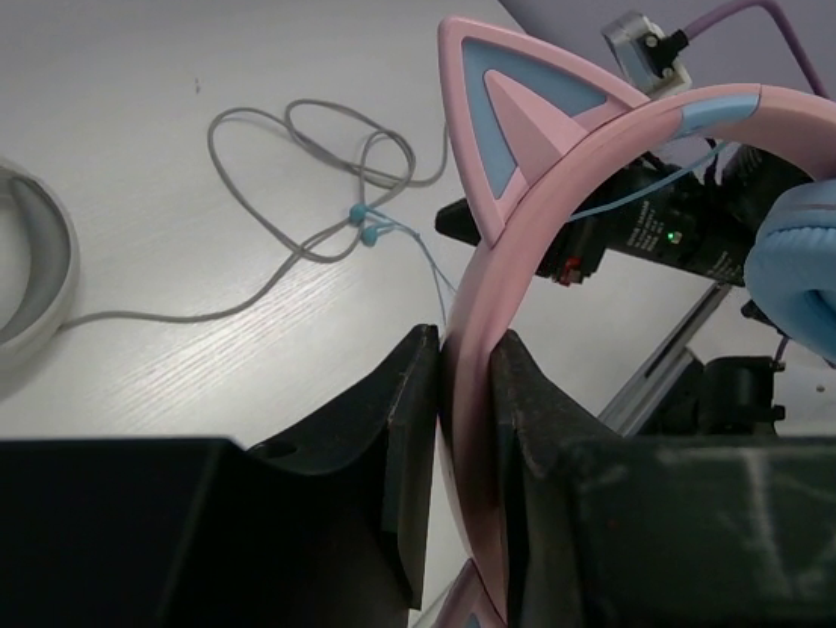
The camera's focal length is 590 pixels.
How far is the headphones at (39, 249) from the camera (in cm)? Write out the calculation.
Physical span ≈ 12.5 cm
Edges: (39, 180), (39, 350)
Span in the image = 350 − 180 = 170 px
Distance from the camera = focal length × physical span ÷ span in the image = 590 × 12.5 ÷ 170 = 43.4 cm
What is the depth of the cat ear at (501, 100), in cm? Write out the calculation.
Physical span ≈ 4.0 cm
Edges: (438, 32), (556, 160)
Span in the image = √((556 − 438)² + (160 − 32)²) = 174 px
Distance from the camera = focal length × physical span ÷ span in the image = 590 × 4.0 ÷ 174 = 13.6 cm
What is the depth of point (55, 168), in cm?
48.7
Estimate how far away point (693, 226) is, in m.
0.354
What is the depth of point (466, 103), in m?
0.134
